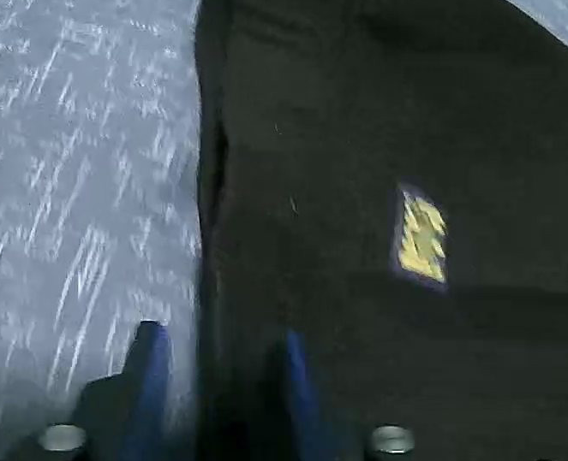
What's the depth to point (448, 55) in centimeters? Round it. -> approx. 23 centimeters
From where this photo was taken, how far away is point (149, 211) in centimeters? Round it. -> approx. 17 centimeters
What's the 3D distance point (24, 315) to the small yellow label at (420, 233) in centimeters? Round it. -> approx. 13 centimeters
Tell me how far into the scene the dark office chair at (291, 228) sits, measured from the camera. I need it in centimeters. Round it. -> not visible
